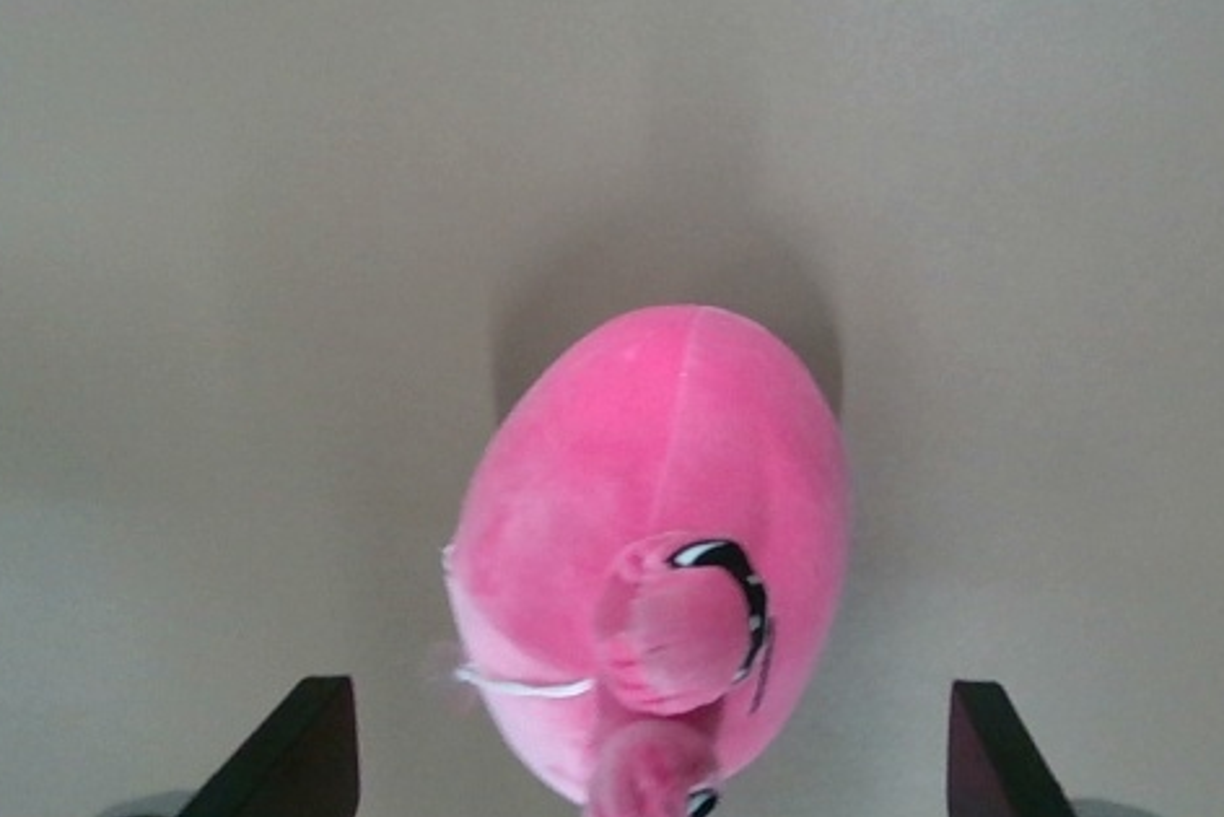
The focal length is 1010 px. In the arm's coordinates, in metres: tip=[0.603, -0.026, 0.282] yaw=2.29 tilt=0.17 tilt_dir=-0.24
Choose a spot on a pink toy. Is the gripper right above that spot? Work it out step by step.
Pink toy: pixel (647, 556)
Spot straight below the gripper: (761, 438)
Gap right in the image ≈ -0.029 m
Gap up in the image ≈ -0.021 m
Image right, in the arm's axes = (cos(yaw), sin(yaw)) = (cos(2.29), sin(2.29)) = (-0.659, 0.752)
Image up, in the arm's axes = (-sin(yaw), cos(yaw)) = (-0.752, -0.659)
Move = gap right · image right + gap up · image up = -0.029 · (-0.659, 0.752) + (-0.021) · (-0.752, -0.659) = (0.035, -0.008) m
Target = tip + move = (0.603, -0.026) + (0.035, -0.008) = (0.638, -0.034) m
Length of the move = √(0.035² + (-0.008)²) = 0.036 m
Lined up (within 0.02 m)? 0.036 ≥ 0.02, so no
